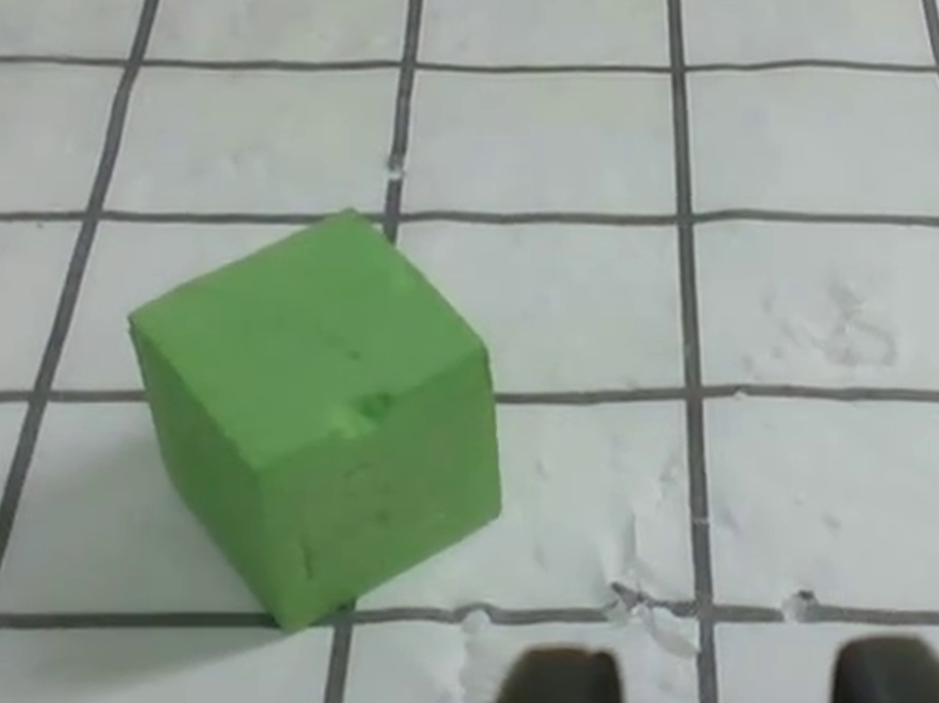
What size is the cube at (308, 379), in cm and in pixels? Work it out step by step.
Actual size ≈ 4.8 cm
Endpoints: (240, 259), (414, 564)
Size in the image = √((414 - 240)² + (564 - 259)²) = 351 px
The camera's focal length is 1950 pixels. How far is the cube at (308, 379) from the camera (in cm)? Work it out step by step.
Distance from the camera = focal length × actual size / size in the image = 1950 × 4.8 / 351 = 26.7 cm
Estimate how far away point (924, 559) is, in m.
0.28
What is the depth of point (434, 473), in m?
0.26
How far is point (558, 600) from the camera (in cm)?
27.0
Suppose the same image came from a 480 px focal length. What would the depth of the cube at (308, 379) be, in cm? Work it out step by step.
Distance from the camera = focal length × actual size / size in the image = 480 × 4.8 / 351 = 6.6 cm
